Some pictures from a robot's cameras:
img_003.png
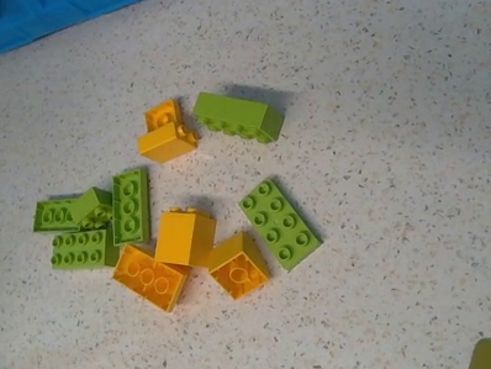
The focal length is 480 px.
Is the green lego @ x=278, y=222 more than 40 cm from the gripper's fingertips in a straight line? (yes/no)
No
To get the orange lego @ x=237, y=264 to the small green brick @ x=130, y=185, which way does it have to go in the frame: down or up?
Up
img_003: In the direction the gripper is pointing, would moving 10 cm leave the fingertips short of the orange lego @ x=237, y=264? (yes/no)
Yes
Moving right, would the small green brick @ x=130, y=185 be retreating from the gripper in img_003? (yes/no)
No
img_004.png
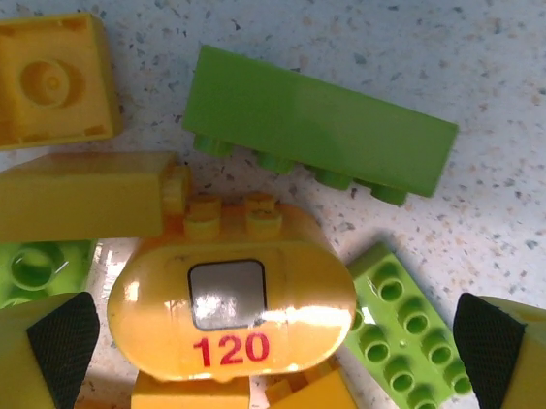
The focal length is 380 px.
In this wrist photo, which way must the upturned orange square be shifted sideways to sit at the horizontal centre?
Right
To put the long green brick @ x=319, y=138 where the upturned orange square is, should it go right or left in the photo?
Left
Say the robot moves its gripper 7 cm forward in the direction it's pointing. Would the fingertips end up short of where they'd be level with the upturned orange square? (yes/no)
No
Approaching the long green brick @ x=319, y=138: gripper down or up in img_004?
Up
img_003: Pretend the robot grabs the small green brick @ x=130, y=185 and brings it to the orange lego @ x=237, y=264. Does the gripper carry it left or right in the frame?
Right
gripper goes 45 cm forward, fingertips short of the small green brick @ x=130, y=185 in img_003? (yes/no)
No
